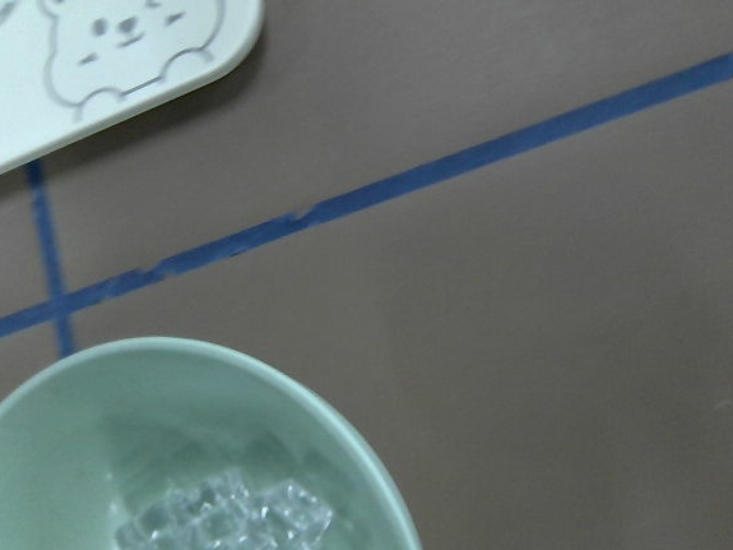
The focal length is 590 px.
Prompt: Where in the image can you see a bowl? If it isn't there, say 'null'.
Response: 116,403

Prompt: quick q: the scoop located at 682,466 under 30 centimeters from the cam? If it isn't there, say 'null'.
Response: null

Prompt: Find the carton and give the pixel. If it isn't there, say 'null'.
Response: null

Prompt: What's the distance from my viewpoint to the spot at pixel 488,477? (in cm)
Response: roughly 24.3 centimeters

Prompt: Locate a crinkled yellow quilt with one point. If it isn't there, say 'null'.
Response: null

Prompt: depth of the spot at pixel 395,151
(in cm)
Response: roughly 26.6 centimeters

